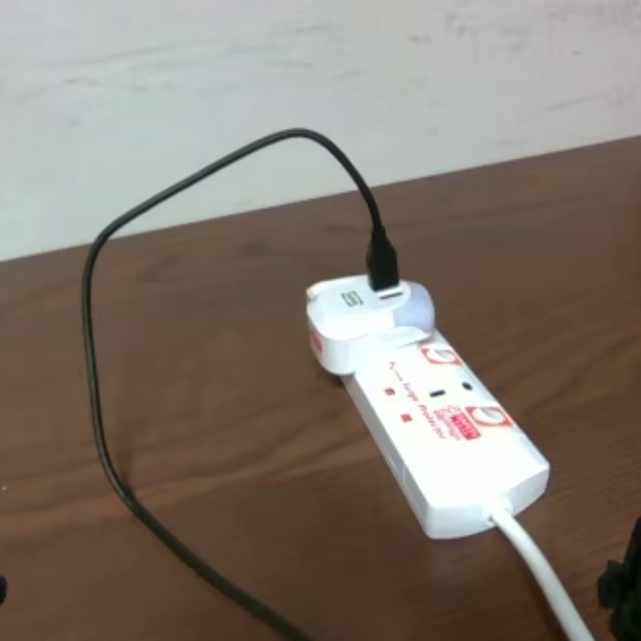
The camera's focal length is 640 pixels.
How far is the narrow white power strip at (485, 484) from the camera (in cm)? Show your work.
Physical size ≈ 6.2 cm
Endpoints: (423, 529), (535, 449)
Size in pixels = √((535 − 423)² + (529 − 449)²) = 138 px
Distance = focal length × physical size ÷ size in pixels = 640 × 6.2 ÷ 138 = 28.8 cm
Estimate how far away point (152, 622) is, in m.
0.265
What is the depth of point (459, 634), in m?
0.246
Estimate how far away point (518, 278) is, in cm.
46.4
